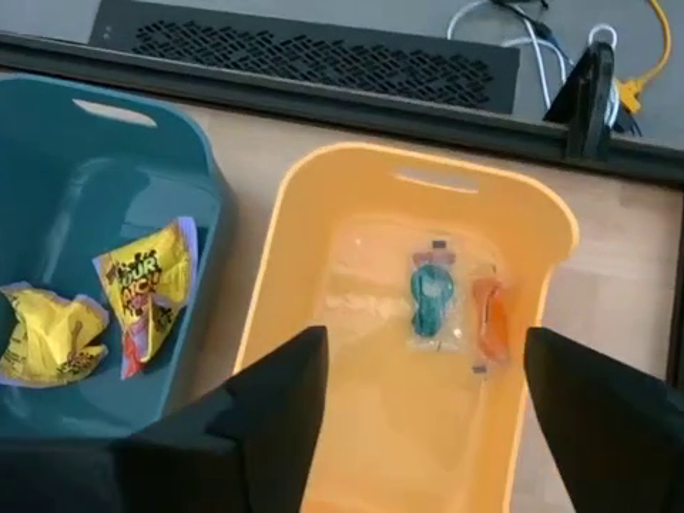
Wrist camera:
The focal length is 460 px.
Query: Suppose the planner mirrors the frame horizontally. Which side, left or right, holds the teal bin located at (63, 175)?
Result: right
Query: Which way should the wrist camera pan, left or right, to bring the teal bin located at (63, 175) to the middle of the image?
Result: left
